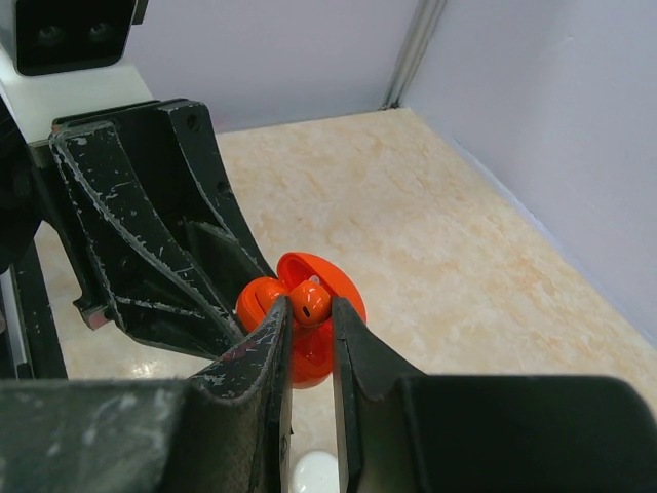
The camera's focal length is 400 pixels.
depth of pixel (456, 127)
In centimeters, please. 80.4cm
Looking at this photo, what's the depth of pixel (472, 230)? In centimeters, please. 65.7cm
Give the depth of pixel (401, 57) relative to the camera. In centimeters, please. 82.7cm
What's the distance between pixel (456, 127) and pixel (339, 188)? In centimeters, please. 32.3cm
